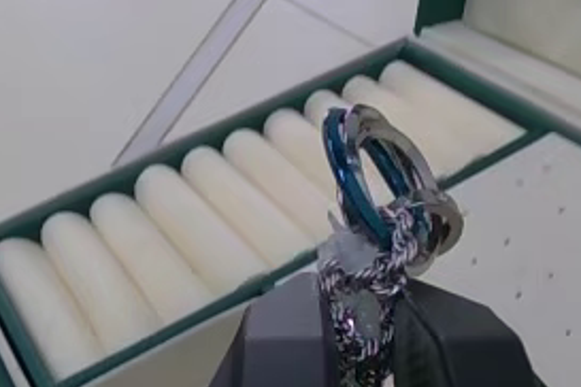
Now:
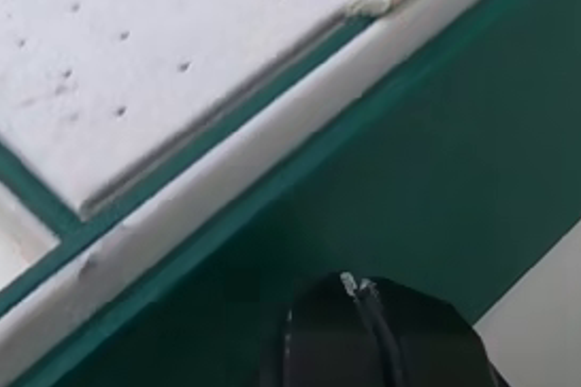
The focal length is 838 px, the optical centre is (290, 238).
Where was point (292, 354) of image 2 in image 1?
on the gripper
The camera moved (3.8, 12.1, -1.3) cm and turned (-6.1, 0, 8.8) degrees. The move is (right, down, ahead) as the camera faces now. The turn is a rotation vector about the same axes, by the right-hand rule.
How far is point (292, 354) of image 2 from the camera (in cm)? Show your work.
Same point in image 1: it moves with the camera, so can't triangulate
Estimated depth ≈ 7.6 cm
